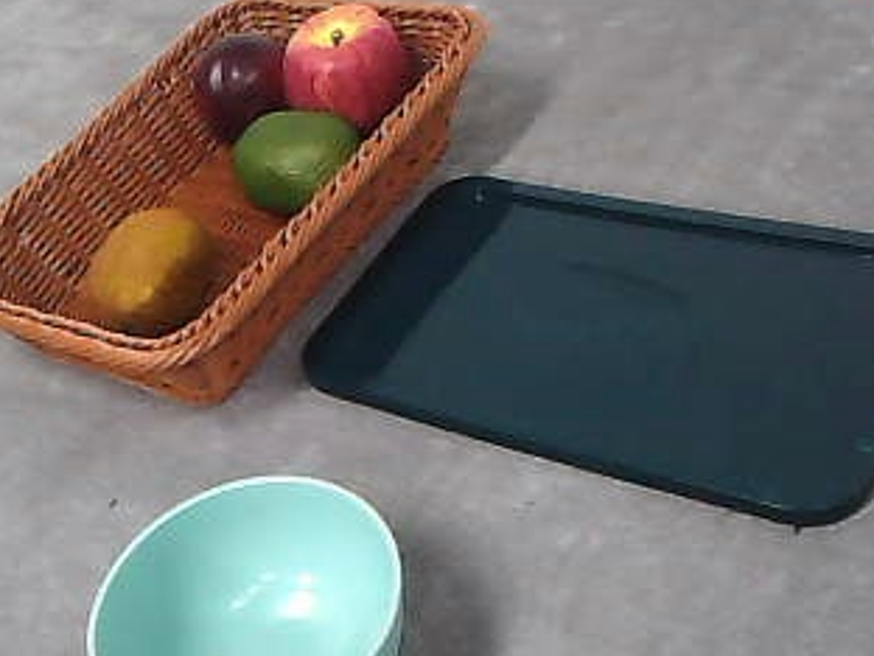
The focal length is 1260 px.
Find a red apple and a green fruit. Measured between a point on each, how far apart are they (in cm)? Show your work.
Red apple: at (348, 63), depth ≈ 66.6 cm
Green fruit: at (292, 152), depth ≈ 65.0 cm
Difference in the image plane ≈ 5.9 cm
Depth difference = 66.6 - 65.0 = 1.6 cm
Straight-line distance = √(difference in the image plane² + depth difference²) = √(5.9² + 1.6²) = 6.1 cm
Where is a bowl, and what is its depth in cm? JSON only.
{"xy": [247, 609], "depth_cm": 49.7}
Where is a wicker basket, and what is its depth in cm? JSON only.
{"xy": [149, 152], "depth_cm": 72.9}
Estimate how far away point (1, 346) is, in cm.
70.2
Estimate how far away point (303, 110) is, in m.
0.69
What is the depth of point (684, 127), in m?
0.66
